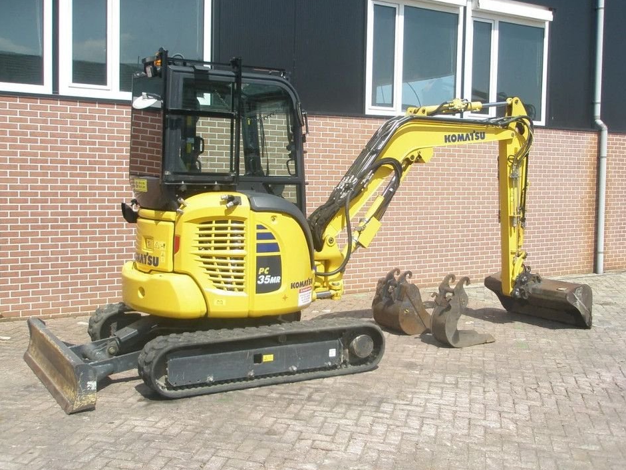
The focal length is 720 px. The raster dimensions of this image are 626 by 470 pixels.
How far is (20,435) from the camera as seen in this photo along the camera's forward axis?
4.95 metres

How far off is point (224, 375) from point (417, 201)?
5.66m

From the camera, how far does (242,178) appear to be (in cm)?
614

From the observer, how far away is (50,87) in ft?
27.1

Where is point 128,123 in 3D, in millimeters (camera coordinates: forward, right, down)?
(8610, -2221, -1338)

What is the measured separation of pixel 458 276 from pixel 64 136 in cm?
626

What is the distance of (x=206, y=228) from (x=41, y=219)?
333cm

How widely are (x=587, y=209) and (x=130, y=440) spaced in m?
10.1

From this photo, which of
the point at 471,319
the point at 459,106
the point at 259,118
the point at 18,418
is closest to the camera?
the point at 18,418

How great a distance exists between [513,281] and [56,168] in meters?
5.49

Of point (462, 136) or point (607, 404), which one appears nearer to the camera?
point (607, 404)

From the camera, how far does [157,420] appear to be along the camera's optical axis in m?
5.26

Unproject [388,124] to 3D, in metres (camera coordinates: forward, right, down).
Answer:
(7.45, 0.79, -1.15)

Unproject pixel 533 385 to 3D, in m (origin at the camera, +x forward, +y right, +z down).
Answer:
(6.34, 1.93, 1.32)

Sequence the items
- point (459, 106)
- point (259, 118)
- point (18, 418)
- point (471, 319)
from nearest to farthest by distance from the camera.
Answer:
point (18, 418) < point (259, 118) < point (459, 106) < point (471, 319)

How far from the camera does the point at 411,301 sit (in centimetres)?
803

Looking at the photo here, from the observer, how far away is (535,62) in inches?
477

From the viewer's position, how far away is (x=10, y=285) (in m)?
8.15

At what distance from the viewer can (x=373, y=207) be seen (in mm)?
7433

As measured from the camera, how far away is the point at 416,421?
539cm

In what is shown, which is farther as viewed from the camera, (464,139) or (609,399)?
(464,139)

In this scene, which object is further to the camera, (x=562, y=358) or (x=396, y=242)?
(x=396, y=242)

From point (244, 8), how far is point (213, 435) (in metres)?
6.05
